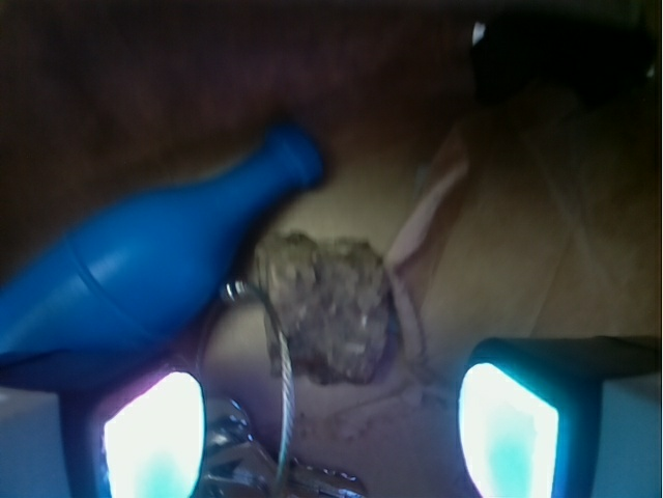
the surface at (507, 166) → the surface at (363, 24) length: 2.0 inches
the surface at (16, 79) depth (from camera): 2.8 inches
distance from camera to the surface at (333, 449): 3.3 inches
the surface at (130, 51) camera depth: 3.0 inches
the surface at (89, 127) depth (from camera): 3.3 inches
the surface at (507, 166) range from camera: 3.3 inches
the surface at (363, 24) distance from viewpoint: 3.3 inches
